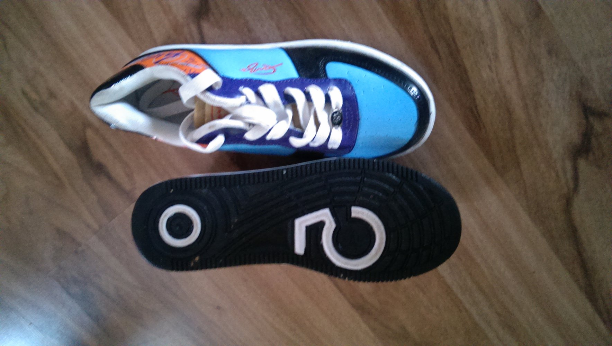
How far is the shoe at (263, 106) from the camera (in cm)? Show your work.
Opposite edges: (89, 97), (436, 110)
Real span across the line of sight ≈ 28.9 cm
Apparent span = sqrt((436 - 89)^2 + (110 - 97)^2) = 347 px
Focal length ≈ 450 px
Distance from the camera = focal length * real span / apparent span = 450 * 28.9 / 347 = 37.5 cm
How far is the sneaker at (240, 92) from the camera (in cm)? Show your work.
Opposite edges: (91, 94), (434, 103)
Real span across the line of sight ≈ 28.6 cm
Apparent span = sqrt((434 - 91)^2 + (103 - 94)^2) = 343 px
Distance from the camera = focal length * real span / apparent span = 450 * 28.6 / 343 = 37.5 cm
